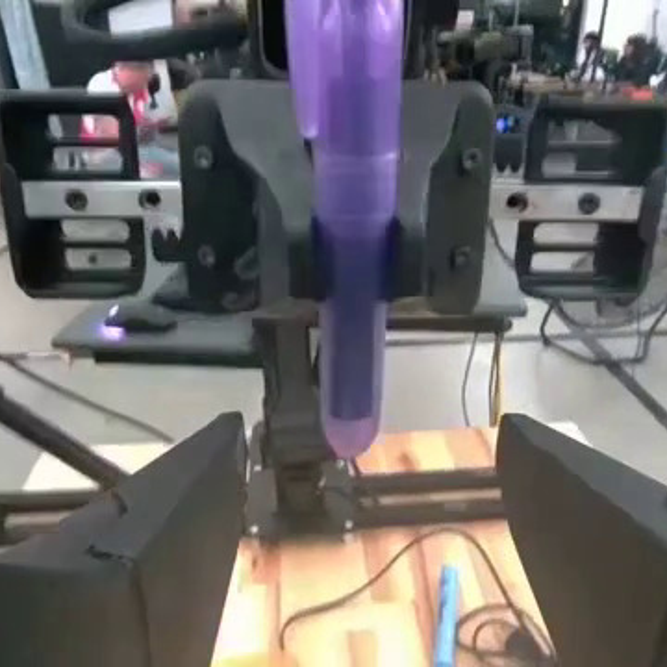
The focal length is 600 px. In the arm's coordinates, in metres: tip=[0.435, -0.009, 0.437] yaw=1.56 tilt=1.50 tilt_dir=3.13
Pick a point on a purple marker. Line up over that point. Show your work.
Purple marker: pixel (360, 36)
Going straight down, the gripper lands at: (377, 441)
Error right in the image ≈ -0.004 m
Error up in the image ≈ -0.001 m
Image right, in the arm's axes = (cos(yaw), sin(yaw)) = (cos(1.56), sin(1.56)) = (0.011, 1.000)
Image up, in the arm's axes = (-sin(yaw), cos(yaw)) = (-1.000, 0.011)
Move = error right × image right + error up × image up = -0.004 × (0.011, 1.000) + (-0.001) × (-1.000, 0.011) = (0.001, -0.004) m
Goal = tip + move = (0.435, -0.009) + (0.001, -0.004) = (0.436, -0.013) m
Distance to move = √(0.001² + (-0.004)²) = 0.004 m
Lined up to begin with (within 0.02 m)? 0.004 < 0.02, so yes
